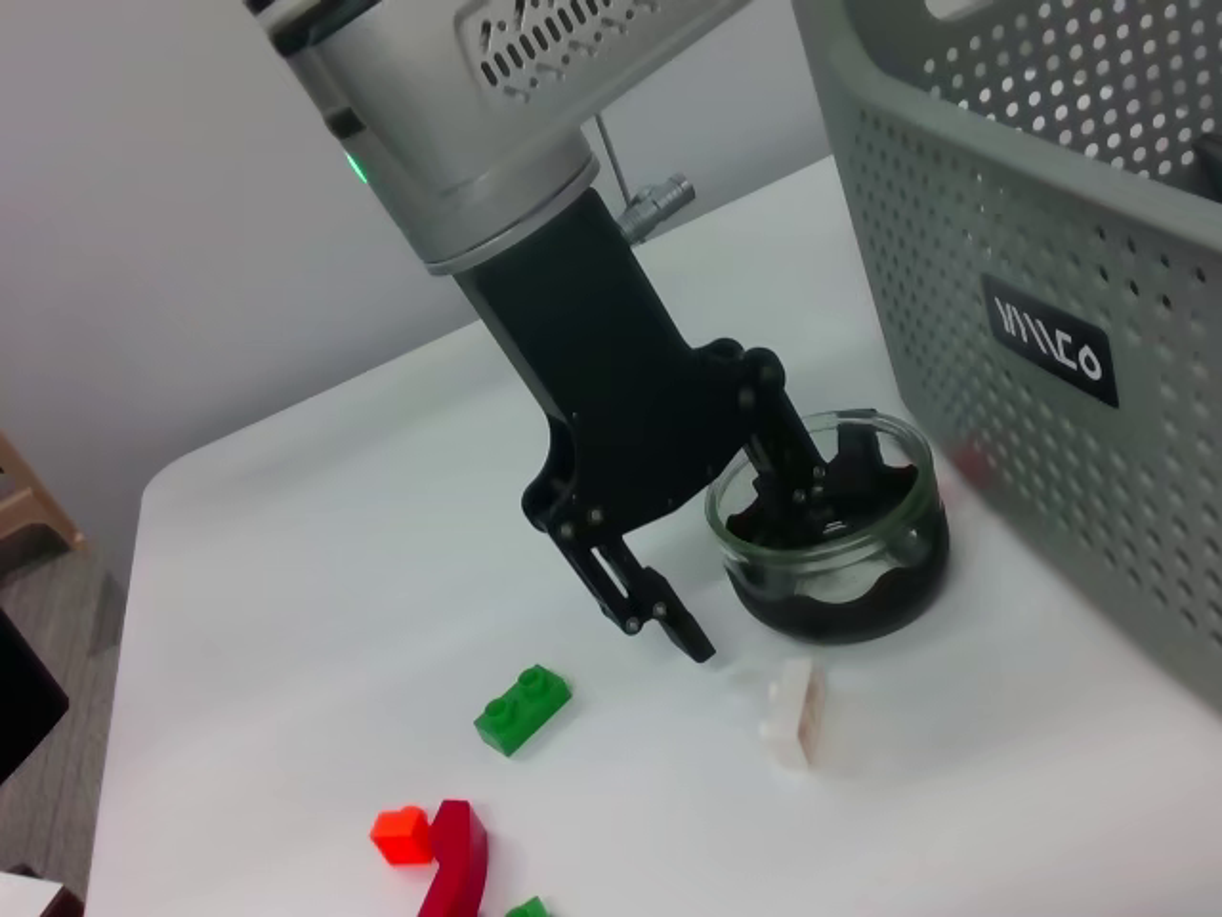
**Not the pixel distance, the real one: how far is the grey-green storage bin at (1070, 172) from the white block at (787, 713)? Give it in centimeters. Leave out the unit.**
17.3

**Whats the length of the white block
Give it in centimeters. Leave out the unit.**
3.5

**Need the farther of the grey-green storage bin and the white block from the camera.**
white block

